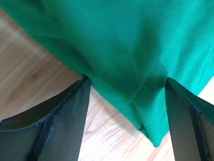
[INFO] lateral correction for the green t-shirt at [147, 9]: Right.
[INFO] fingertip approach distance the green t-shirt at [147, 9]: 1.0 cm.
